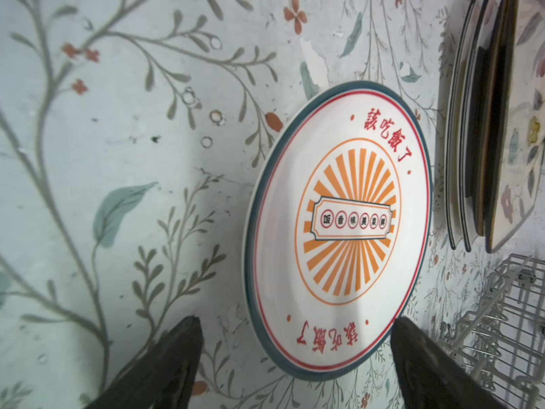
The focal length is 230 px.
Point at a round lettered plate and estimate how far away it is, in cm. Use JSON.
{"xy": [337, 229], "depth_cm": 15.4}
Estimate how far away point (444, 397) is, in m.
0.06
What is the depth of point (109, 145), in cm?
8.4
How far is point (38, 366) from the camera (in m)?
0.08
